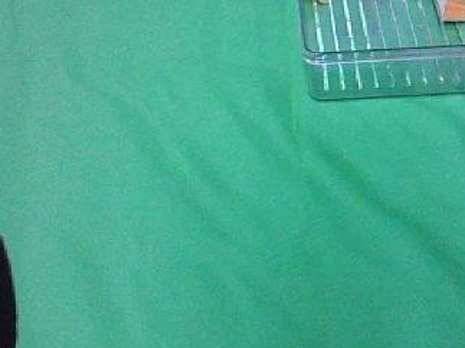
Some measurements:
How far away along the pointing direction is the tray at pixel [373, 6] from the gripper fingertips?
Approx. 40.3 centimeters.
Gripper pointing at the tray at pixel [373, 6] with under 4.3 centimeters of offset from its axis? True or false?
False.
